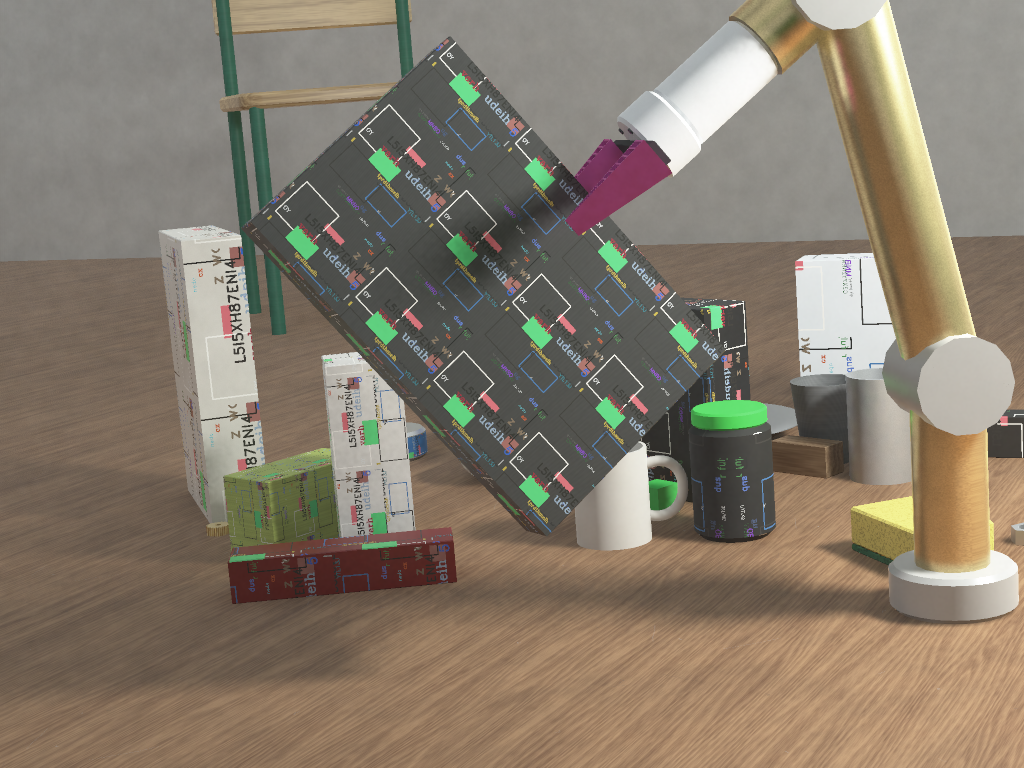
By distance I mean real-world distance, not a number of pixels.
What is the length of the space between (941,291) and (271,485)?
2.130 feet

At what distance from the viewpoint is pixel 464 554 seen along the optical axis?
1.522m

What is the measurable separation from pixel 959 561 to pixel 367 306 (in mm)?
489

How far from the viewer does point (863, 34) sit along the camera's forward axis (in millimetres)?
1163

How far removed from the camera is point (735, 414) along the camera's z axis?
146.8 centimetres

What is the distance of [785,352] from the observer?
249.1cm

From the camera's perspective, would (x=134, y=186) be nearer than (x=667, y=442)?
No

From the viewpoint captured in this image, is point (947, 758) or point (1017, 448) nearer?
point (947, 758)

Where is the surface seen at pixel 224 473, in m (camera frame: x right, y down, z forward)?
(-0.297, 0.092, 1.685)

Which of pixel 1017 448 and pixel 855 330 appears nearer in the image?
pixel 1017 448

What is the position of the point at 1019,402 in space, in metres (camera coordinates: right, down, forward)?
(0.622, 0.023, 2.000)

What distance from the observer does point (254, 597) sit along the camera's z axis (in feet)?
4.667

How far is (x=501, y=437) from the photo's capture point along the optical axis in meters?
1.169

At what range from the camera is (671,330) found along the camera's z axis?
120.8 centimetres

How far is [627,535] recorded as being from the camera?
149.6cm

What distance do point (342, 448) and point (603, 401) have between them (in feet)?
1.224

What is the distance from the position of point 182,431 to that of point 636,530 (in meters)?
0.606
